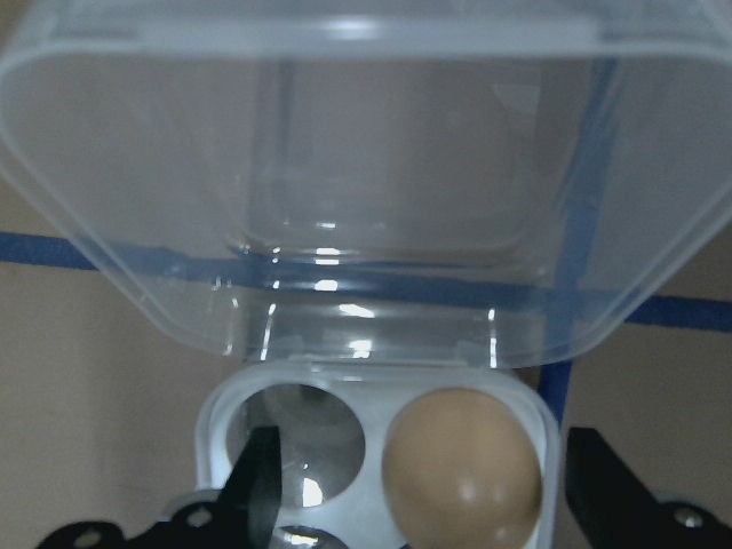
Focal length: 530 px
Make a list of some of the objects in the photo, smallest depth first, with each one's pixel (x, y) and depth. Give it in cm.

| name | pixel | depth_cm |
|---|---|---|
| brown egg | [460, 470] | 12.9 |
| white egg tray | [358, 516] | 16.1 |
| clear plastic container | [493, 183] | 16.6 |

